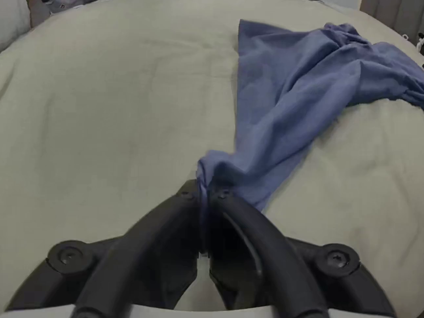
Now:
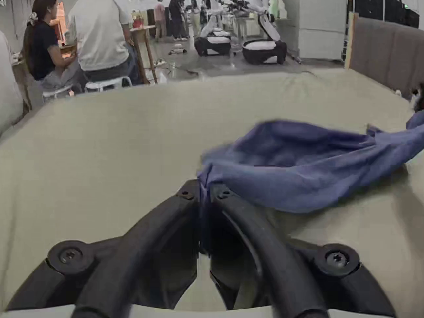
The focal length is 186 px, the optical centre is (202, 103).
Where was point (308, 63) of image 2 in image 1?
hidden
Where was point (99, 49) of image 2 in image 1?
out of view
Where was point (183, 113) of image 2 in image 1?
[195, 1]
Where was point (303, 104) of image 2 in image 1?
[312, 12]
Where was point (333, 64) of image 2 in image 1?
hidden
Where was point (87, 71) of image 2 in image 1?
out of view
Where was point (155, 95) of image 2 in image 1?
out of view
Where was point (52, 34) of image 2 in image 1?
out of view
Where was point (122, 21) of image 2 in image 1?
out of view
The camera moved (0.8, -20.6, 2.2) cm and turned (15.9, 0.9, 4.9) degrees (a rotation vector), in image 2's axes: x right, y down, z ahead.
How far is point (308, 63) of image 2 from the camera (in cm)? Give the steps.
Same point in image 1: hidden, so can't triangulate
Estimated depth: about 272.5 cm
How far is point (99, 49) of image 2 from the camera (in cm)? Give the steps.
Same point in image 1: out of view, so can't triangulate
Estimated depth: about 105.8 cm
